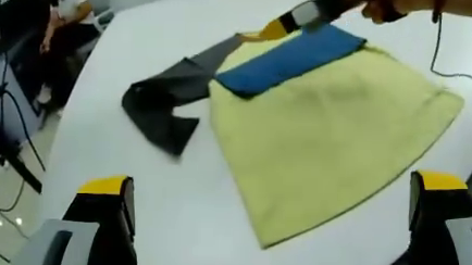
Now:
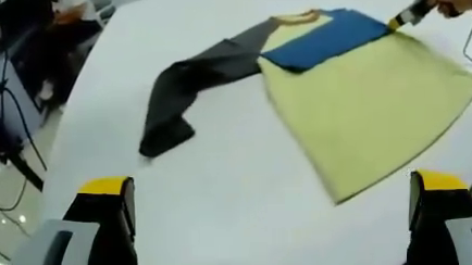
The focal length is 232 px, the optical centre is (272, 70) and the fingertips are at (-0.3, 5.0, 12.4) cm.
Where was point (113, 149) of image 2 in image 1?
[107, 153]
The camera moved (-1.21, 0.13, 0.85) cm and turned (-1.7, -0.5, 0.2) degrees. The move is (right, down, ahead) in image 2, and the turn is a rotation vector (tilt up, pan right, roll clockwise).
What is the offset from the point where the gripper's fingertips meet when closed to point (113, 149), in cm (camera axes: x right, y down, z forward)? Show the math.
In image 1: (107, 153)
Lens distortion: too large to triangulate
Estimated depth: about 24.0 cm
Right of the camera: about -21.0 cm
Down from the camera: about 10.4 cm
From the fingertips = (right, down, depth) - fingertips = (-21.0, 10.4, 24.0) - (-0.3, 5.0, 12.4) = (-20.7, 5.4, 11.6) cm
Would closing now pinch that exact spot? no
